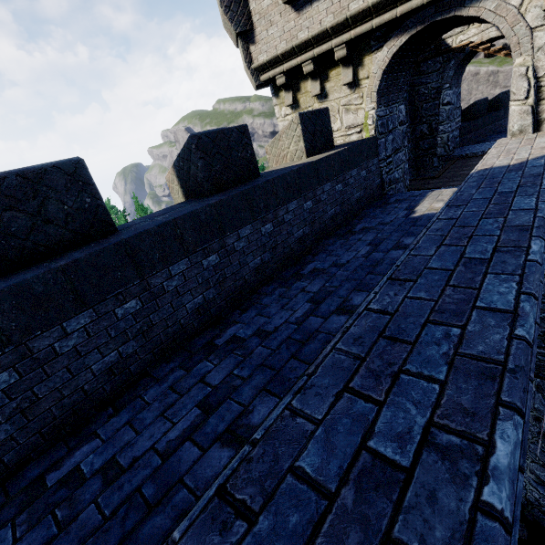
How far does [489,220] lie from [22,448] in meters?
5.17

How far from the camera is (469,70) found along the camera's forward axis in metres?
67.5

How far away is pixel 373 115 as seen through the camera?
26.0ft

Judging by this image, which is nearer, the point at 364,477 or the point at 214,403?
the point at 364,477

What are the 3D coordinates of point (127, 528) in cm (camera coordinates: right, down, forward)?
(-108, 190, 213)

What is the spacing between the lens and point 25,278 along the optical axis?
9.11 ft

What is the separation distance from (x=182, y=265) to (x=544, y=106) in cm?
774

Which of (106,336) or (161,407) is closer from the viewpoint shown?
(161,407)

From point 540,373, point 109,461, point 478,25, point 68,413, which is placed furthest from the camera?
point 478,25

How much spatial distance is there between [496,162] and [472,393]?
5.10 meters

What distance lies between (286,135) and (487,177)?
14.1 ft

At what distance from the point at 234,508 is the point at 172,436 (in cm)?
196

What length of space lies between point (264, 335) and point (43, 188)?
10.3ft

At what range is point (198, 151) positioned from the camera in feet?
15.6

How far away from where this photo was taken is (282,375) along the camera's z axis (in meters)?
3.15

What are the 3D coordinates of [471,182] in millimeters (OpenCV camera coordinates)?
(2842, -1288, 4218)

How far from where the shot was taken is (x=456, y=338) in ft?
5.38

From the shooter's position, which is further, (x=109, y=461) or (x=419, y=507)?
(x=109, y=461)

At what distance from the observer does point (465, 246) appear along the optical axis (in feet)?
8.39

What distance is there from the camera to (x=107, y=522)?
220cm

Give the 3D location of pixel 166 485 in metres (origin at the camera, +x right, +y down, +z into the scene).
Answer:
(-0.87, 1.74, 2.36)

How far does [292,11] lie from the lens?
7.67 metres

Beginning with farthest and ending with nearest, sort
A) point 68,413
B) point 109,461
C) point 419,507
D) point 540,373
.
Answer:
point 540,373 > point 68,413 > point 109,461 > point 419,507
